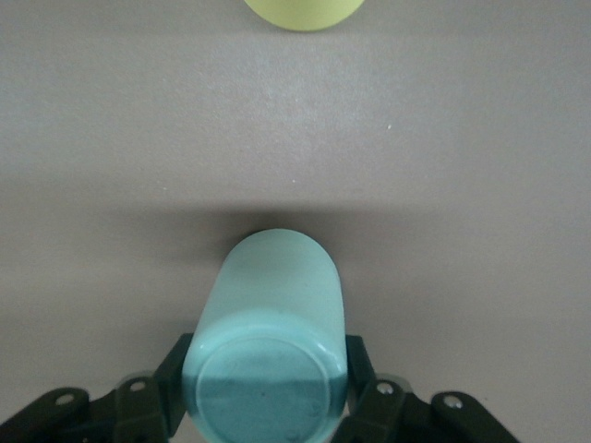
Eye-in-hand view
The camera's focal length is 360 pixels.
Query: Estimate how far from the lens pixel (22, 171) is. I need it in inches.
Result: From where the picture was taken, pixel (22, 171) is about 7.5 inches away.
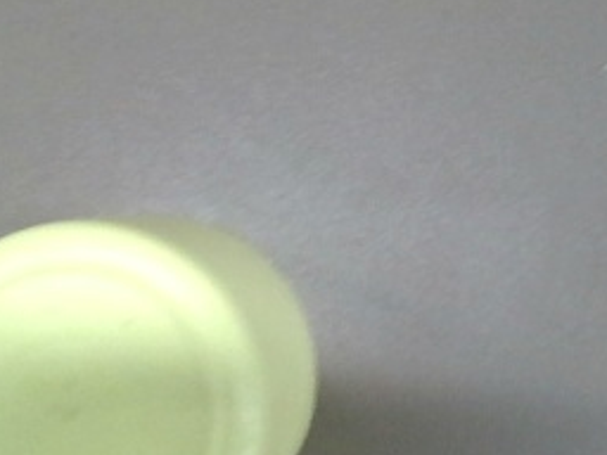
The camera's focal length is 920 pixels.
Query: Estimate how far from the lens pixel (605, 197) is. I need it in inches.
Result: From where the picture was taken, pixel (605, 197) is about 8.7 inches away.
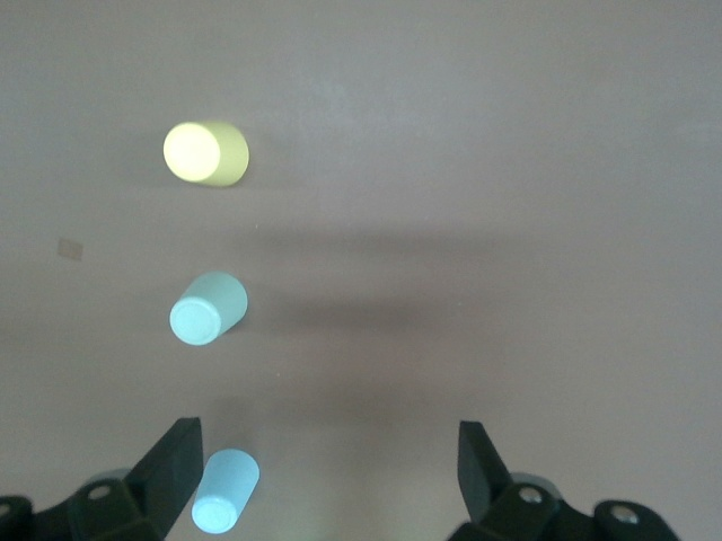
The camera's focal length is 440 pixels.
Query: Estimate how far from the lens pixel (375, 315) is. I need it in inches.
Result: From where the picture was taken, pixel (375, 315) is about 22.1 inches away.
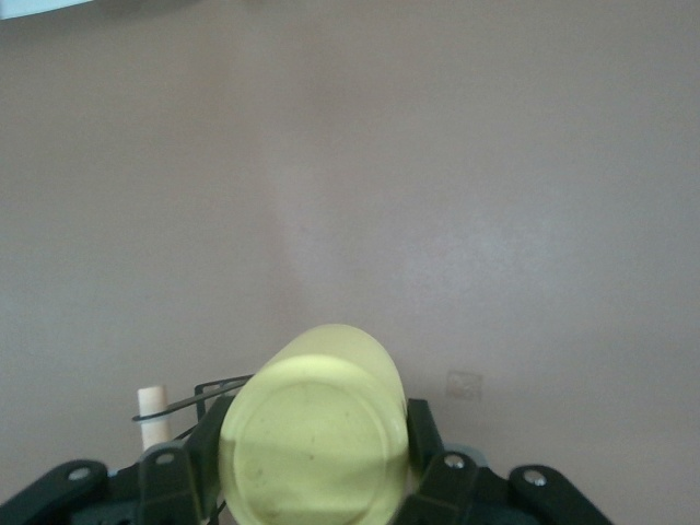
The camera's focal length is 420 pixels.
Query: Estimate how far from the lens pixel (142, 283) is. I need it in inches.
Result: From where the picture was taken, pixel (142, 283) is about 16.8 inches away.
